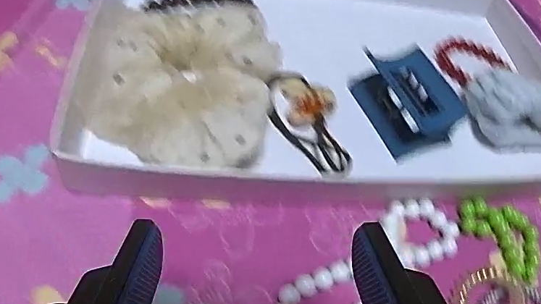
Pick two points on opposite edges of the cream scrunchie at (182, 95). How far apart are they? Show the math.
Real size ≈ 9.0 cm
Edge pixels: (106, 63), (269, 100)
Size in pixels = √((269 - 106)² + (100 - 63)²) = 167 px
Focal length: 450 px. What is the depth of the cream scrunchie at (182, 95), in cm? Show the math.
Depth = focal length × real size / size in pixels = 450 × 9.0 / 167 = 24.3 cm
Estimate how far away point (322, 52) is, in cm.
30.9
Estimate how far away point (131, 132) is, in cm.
22.4
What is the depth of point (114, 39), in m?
0.236
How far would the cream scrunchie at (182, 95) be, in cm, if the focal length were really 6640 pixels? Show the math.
Depth = focal length × real size / size in pixels = 6640 × 9.0 / 167 = 357.8 cm
